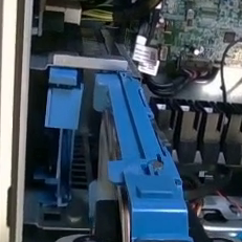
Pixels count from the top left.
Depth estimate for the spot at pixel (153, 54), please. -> 33cm from the camera.
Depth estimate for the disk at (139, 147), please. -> 16cm from the camera.
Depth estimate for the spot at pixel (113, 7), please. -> 31cm from the camera.
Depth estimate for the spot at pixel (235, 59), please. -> 41cm from the camera.
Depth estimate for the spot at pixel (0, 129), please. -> 43cm from the camera.
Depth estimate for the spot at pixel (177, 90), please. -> 40cm from the camera.
